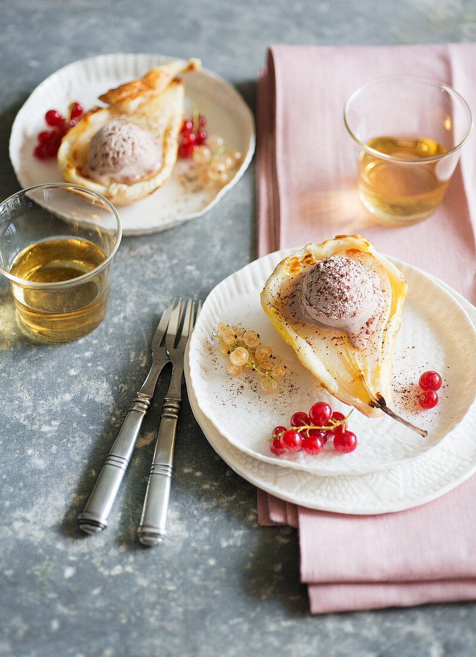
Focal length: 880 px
The white ceramic plate seen at x=110, y=77 is roughly 17 cm across.
The physical width of the scoop of nut ice cream seen at x=343, y=297 comes out to 5 cm.
The distance from the camera to the baked pear half seen at x=336, y=344 is 47 cm.
Going straight from the white ceramic plate seen at x=110, y=77 to the silver fork seen at x=167, y=429 covers 30 cm.
Of the silver fork seen at x=167, y=429 and the glass of white wine seen at x=405, y=144, the lower depth value goes to the silver fork.
